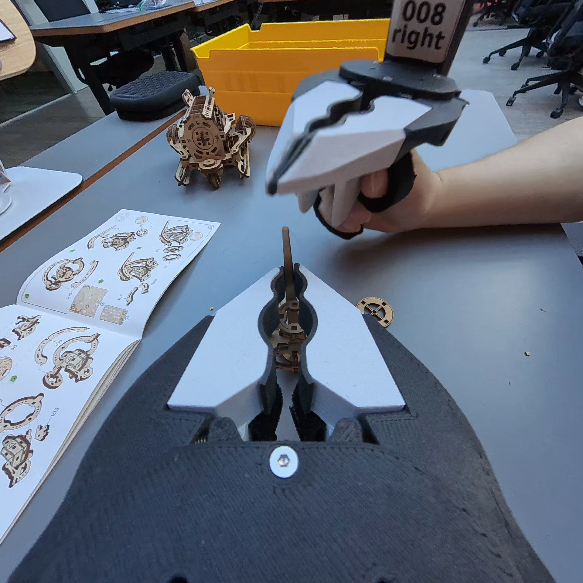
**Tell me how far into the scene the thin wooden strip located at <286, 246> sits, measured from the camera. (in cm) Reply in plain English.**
Relative to the camera, the thin wooden strip located at <286, 246> sits at a depth of 13.8 cm.

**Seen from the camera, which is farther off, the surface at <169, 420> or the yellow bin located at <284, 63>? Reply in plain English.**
Of the surface at <169, 420> and the yellow bin located at <284, 63>, the one with the larger depth is the yellow bin located at <284, 63>.

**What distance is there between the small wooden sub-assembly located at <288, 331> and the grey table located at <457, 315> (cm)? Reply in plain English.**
The distance of the small wooden sub-assembly located at <288, 331> from the grey table located at <457, 315> is about 14.8 cm.

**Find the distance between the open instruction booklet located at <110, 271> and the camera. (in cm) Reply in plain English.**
The depth at the open instruction booklet located at <110, 271> is 23.5 cm.

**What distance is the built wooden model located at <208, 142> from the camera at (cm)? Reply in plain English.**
The camera sees the built wooden model located at <208, 142> at a depth of 29.6 cm.

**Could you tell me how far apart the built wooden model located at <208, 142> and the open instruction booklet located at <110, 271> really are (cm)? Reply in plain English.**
The vector from the built wooden model located at <208, 142> to the open instruction booklet located at <110, 271> has a length of 18.8 cm.

